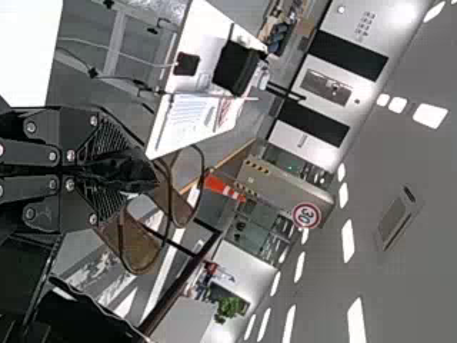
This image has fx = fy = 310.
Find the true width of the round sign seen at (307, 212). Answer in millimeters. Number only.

453

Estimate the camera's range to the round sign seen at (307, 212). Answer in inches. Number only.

207.2

